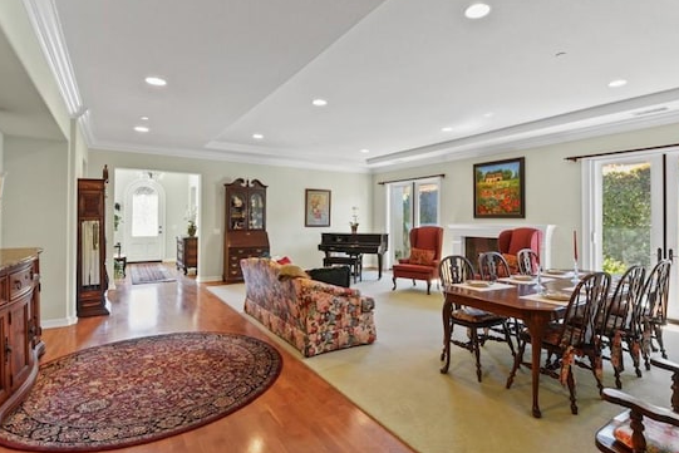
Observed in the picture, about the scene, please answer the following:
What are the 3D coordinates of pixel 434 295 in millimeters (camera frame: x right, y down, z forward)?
(1632, 1172, 6495)

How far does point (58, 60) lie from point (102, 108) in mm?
1679

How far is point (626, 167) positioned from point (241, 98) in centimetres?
519

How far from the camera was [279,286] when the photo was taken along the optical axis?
13.5 ft

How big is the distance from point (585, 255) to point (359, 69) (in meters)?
4.38

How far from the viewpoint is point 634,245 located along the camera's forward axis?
505 centimetres

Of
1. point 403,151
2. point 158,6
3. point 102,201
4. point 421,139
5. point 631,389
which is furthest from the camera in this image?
point 403,151

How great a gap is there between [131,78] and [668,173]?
20.8 ft

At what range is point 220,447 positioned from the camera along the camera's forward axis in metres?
2.28

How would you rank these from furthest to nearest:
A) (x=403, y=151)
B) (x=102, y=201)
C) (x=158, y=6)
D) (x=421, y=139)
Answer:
(x=403, y=151) → (x=421, y=139) → (x=102, y=201) → (x=158, y=6)

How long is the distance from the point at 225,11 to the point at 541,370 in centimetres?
331

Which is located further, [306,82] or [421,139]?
[421,139]

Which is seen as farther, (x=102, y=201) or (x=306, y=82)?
(x=102, y=201)

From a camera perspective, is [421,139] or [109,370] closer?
[109,370]

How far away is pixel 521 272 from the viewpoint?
4.59 m

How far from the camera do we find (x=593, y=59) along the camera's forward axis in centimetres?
323

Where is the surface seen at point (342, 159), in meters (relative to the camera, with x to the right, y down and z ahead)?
(0.06, -1.61, 9.06)

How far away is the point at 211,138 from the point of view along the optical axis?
6508 millimetres

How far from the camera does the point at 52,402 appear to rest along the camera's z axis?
9.19ft

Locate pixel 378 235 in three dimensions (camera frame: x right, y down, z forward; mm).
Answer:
(805, 171, 7832)

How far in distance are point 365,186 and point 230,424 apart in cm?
793

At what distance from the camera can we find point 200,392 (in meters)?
2.93

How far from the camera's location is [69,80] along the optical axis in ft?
12.1
